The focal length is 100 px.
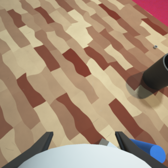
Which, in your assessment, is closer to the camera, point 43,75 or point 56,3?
point 43,75

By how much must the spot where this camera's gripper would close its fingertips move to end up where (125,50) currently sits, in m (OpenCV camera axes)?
(0.132, -0.156, 0.230)

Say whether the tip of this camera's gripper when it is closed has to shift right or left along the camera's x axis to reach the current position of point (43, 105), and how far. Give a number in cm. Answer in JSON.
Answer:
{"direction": "left", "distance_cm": 10.1}

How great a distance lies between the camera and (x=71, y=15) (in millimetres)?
382

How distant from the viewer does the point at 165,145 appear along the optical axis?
24.3 centimetres

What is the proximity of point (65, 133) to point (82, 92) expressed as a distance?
0.346ft

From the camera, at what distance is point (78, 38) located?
0.344 metres

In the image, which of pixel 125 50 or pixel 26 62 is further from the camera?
pixel 125 50

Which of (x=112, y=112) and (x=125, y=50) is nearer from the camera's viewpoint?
(x=112, y=112)

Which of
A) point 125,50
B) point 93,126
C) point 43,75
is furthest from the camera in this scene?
point 125,50

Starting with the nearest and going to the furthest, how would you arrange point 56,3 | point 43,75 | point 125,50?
point 43,75, point 125,50, point 56,3

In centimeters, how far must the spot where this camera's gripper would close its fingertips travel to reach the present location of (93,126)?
15.2

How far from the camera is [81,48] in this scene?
330 mm

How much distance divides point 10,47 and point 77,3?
0.296 m

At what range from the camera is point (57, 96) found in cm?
26.9

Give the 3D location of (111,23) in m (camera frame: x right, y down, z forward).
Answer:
(0.102, -0.220, 0.380)

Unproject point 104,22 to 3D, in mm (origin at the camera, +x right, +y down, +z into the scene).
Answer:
(72, -224, 380)

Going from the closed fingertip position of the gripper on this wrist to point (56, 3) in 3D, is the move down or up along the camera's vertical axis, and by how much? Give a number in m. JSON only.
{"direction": "up", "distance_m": 0.356}

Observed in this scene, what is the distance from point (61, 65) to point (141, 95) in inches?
9.33

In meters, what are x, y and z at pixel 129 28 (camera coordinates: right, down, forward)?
(0.162, -0.198, 0.375)

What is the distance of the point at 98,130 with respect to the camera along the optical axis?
0.246 metres

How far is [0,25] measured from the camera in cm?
34.4

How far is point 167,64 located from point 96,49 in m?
0.199

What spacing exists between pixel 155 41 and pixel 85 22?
254mm

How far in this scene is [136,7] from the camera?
421 millimetres

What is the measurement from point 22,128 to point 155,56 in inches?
16.83

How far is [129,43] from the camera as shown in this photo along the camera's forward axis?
0.350 metres
